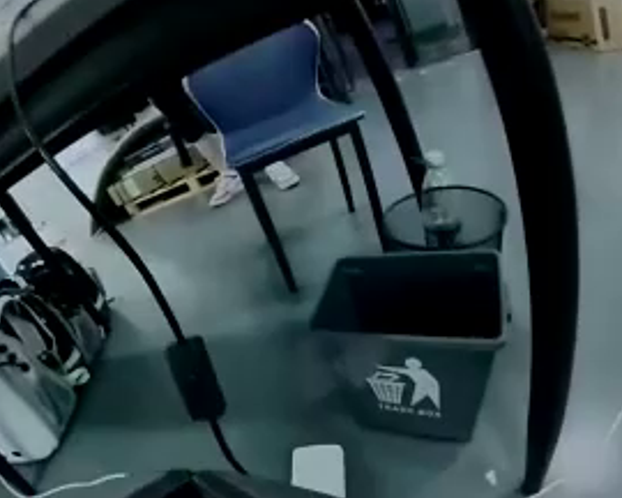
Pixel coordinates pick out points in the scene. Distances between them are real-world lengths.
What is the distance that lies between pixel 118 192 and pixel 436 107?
215.1 cm

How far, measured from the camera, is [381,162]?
165.4 cm

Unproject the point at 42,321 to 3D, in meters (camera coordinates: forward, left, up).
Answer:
(0.837, 0.805, -0.207)

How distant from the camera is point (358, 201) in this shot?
1.421 meters

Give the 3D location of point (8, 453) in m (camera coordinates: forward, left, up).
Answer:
(0.607, 0.795, -0.556)

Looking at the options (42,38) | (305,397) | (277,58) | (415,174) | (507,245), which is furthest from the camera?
(277,58)

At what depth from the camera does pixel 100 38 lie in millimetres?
180

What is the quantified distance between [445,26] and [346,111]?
305.2 cm

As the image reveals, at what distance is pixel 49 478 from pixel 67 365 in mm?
360

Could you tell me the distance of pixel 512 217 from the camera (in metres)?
1.082

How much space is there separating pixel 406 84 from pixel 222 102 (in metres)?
2.226

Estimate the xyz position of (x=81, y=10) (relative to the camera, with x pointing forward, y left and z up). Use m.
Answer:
(0.156, 0.117, 0.144)

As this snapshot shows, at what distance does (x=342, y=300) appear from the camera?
23.95 inches

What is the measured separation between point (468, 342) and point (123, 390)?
3.001 ft

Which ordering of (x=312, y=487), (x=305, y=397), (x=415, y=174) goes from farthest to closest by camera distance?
1. (x=415, y=174)
2. (x=305, y=397)
3. (x=312, y=487)

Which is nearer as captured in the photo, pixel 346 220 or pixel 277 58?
pixel 277 58

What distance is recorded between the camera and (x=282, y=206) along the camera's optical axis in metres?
1.599

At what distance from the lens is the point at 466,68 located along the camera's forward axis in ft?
9.216

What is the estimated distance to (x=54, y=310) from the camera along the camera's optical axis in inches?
35.79

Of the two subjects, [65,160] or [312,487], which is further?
[65,160]

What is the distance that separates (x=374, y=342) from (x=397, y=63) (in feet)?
11.348

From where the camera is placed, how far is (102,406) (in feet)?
2.725

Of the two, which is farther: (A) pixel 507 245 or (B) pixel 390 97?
(A) pixel 507 245
